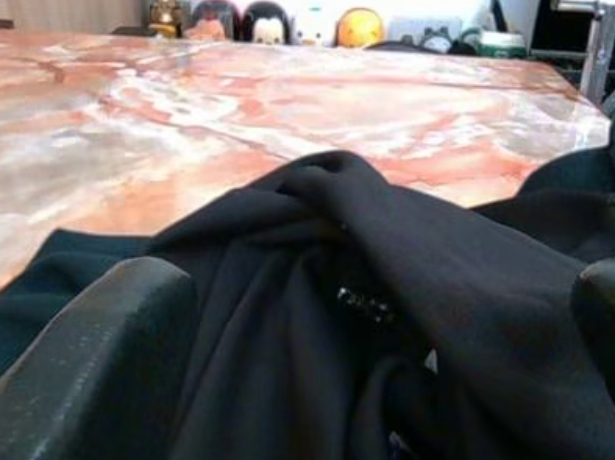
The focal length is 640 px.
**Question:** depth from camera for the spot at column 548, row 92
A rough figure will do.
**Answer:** about 26in

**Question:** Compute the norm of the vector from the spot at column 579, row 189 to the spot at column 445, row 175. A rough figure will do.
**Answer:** about 9in

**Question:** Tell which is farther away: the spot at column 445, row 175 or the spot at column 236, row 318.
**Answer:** the spot at column 445, row 175

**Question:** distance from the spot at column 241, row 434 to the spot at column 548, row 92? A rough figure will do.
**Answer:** about 24in

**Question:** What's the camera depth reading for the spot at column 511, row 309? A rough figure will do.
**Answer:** about 5in

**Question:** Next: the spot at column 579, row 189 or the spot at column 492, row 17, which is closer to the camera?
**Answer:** the spot at column 579, row 189

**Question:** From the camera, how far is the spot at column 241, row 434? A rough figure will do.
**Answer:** about 6in

